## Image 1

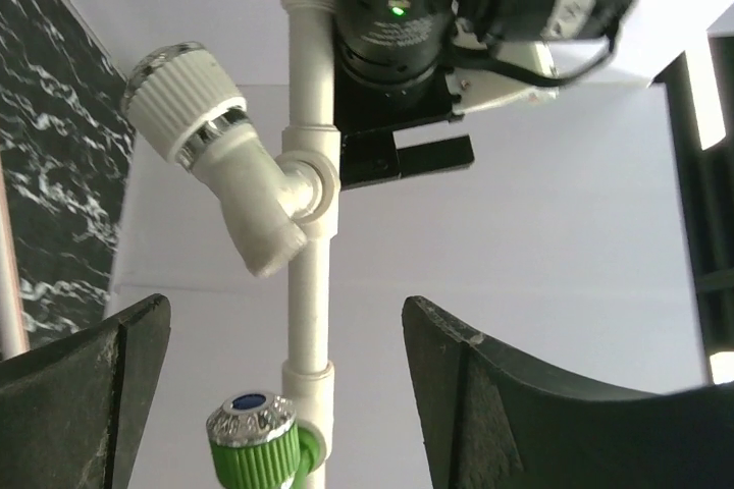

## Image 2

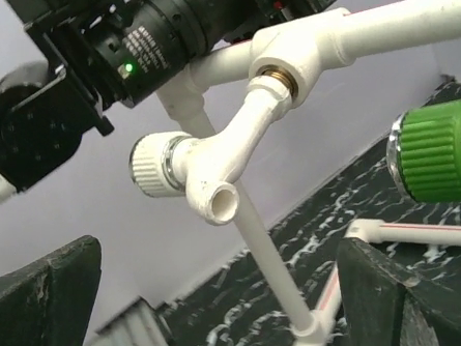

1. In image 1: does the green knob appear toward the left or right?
left
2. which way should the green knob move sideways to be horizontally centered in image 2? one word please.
left
